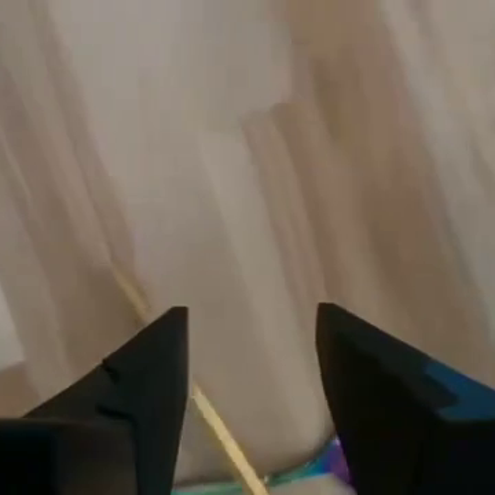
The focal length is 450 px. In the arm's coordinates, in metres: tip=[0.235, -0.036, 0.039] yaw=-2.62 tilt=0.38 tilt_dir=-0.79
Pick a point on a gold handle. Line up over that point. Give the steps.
Gold handle: at (219, 429)
Spot straight below the gripper: (255, 300)
Gap right in the image ~ -0.014 m
Gap up in the image ~ -0.048 m
Image right, in the arm's axes = (cos(yaw), sin(yaw)) = (cos(-2.62), sin(-2.62)) = (-0.867, -0.498)
Image up, in the arm's axes = (-sin(yaw), cos(yaw)) = (0.498, -0.867)
Move = gap right * image right + gap up * image up = -0.014 * (-0.867, -0.498) + (-0.048) * (0.498, -0.867) = (-0.012, 0.049) m
Goal = tip + move = (0.235, -0.036) + (-0.012, 0.049) = (0.223, 0.013) m
Distance to move = sqrt((-0.012)**2 + 0.049**2) = 0.050 m
Lined up already (within 0.02 m)? 0.050 >= 0.02, so no
